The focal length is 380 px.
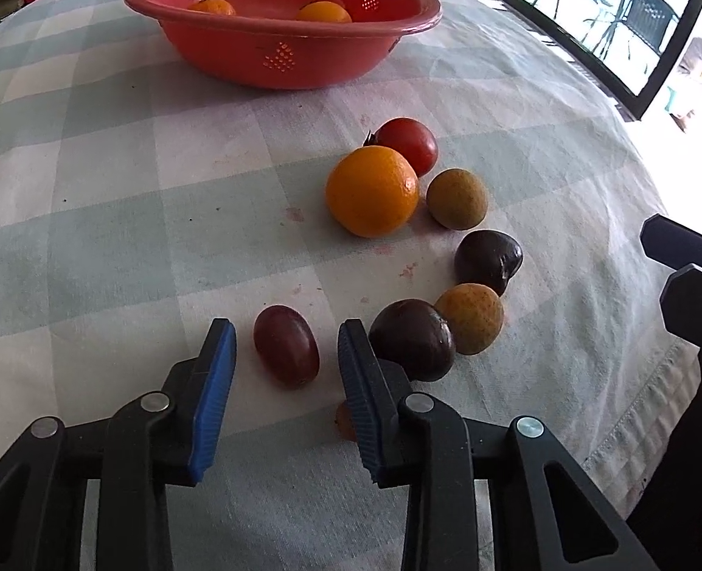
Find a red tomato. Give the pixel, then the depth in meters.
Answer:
(410, 145), 0.157 meters

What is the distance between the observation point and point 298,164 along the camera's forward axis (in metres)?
0.169

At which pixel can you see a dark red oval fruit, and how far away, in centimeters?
(286, 346), 11.6 centimeters

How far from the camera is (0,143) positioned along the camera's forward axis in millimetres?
130

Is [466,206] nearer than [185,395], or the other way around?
[185,395]

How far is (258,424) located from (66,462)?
0.219 feet

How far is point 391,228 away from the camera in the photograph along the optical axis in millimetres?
146

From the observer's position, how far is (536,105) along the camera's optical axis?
252 mm

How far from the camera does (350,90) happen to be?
205 millimetres

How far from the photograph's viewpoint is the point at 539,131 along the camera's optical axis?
0.234 m

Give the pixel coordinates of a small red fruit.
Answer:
(345, 422)

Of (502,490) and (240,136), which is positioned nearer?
(502,490)

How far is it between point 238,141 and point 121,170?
6.0cm

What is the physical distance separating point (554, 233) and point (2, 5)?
2378 millimetres

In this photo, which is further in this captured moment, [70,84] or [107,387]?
[70,84]

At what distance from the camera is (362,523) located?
0.349ft

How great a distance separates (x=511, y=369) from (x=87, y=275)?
17.6cm

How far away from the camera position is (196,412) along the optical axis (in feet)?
0.246

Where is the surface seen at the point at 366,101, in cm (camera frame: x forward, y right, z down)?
(20.3, 1.2, -10.8)

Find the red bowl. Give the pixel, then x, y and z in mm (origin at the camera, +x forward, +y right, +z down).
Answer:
(280, 47), at (144, -29, -108)

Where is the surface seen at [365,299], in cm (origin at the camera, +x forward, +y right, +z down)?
(14.6, 0.6, 0.5)
